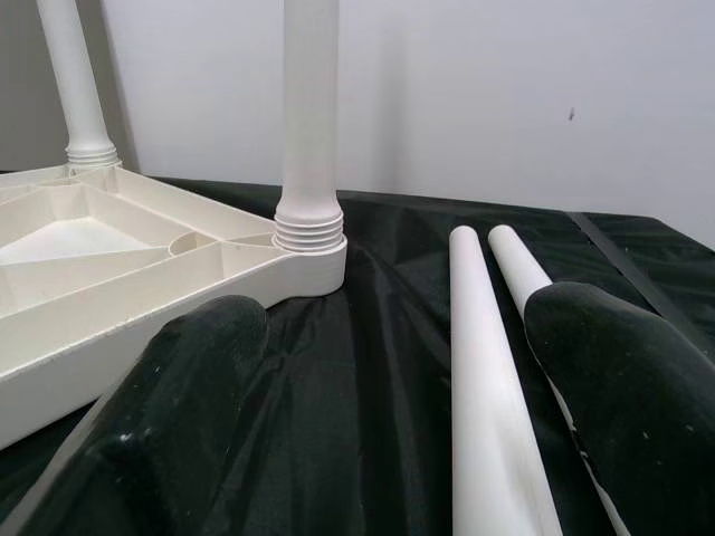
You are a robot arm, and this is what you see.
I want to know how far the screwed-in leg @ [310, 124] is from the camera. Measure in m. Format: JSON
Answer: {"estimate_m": 0.31}
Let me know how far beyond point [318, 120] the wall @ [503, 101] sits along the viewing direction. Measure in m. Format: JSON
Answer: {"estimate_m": 0.28}
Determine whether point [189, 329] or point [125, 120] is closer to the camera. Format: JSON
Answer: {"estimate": "point [189, 329]"}
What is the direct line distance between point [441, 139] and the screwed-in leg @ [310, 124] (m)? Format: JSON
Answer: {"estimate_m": 0.36}
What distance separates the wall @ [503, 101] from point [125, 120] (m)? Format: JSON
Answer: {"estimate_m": 0.58}
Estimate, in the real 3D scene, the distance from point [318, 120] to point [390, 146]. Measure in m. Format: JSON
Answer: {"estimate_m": 0.35}
